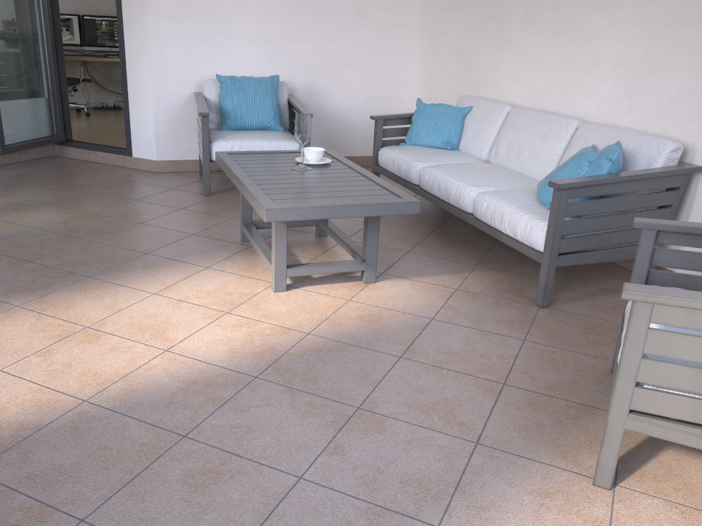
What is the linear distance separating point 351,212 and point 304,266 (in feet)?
1.40

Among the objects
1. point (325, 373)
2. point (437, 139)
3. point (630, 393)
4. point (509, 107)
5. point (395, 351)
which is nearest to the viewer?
point (630, 393)

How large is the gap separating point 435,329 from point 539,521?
113 centimetres

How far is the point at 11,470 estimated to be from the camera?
174 cm

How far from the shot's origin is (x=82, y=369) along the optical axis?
7.41ft

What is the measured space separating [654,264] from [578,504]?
3.18 feet

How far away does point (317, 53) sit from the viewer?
533 cm

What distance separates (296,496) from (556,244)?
1.74 metres

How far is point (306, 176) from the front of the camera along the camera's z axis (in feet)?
10.6

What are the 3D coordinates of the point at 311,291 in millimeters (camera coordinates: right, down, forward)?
(-190, 135, 3034)

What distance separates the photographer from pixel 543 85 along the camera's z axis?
4.10 meters

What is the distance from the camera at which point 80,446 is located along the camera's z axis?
6.09 ft

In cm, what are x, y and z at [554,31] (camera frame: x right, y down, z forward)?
(126, -143, 396)

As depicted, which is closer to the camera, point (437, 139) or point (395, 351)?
point (395, 351)

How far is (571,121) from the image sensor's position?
11.8ft

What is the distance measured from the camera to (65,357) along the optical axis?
2.33m

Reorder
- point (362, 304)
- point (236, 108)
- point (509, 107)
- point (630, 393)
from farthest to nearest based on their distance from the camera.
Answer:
point (236, 108)
point (509, 107)
point (362, 304)
point (630, 393)

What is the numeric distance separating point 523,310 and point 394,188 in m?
0.83

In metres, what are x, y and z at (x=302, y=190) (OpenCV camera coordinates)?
(-0.23, -0.34, 2.96)

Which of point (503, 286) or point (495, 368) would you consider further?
point (503, 286)

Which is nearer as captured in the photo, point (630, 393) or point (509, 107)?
point (630, 393)

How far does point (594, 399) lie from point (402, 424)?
0.72m

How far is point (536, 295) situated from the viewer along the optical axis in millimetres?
3004
